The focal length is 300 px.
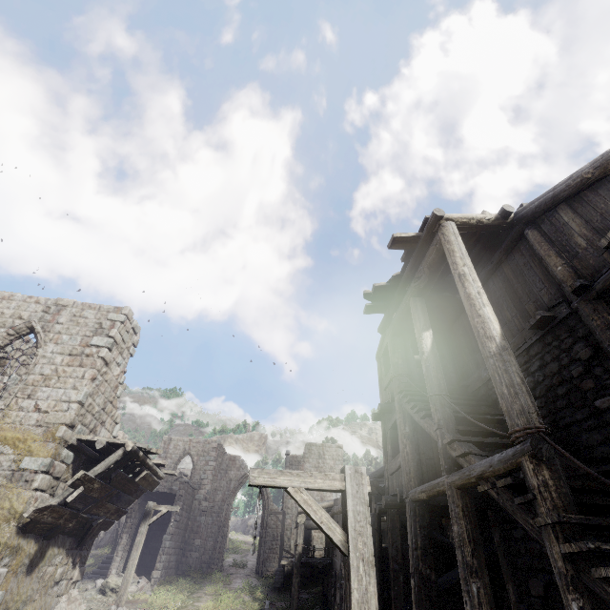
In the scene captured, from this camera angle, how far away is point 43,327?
1160cm

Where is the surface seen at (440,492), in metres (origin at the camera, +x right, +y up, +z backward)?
(2.76, -3.81, -6.20)

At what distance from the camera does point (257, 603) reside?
18.0 meters

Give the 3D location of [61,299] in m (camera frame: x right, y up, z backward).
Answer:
(-9.95, 0.21, -12.46)

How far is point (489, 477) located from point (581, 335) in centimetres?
341

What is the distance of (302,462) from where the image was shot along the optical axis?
1257 inches

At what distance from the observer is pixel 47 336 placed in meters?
11.4

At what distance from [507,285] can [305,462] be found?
29786mm

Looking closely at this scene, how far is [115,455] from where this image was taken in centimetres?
991

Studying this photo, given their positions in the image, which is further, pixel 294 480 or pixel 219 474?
pixel 219 474

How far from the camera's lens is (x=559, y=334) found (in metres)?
6.38

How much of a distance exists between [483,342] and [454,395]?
13.8 feet

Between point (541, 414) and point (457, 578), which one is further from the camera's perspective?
point (457, 578)

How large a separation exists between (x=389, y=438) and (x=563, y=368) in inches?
221

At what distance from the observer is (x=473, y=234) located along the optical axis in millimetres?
8094

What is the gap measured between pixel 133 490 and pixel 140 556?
66.0 feet

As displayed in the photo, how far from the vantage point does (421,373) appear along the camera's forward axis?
12.3m

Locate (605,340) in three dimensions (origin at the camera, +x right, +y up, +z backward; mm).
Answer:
(5222, -621, -5297)

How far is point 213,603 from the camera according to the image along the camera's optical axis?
59.0 ft

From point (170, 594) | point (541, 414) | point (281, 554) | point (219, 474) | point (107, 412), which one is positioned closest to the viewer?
point (541, 414)

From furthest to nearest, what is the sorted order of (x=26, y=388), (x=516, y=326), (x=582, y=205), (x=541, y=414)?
(x=26, y=388) → (x=516, y=326) → (x=541, y=414) → (x=582, y=205)

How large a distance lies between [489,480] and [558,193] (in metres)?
6.04

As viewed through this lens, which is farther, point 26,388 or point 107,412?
point 107,412
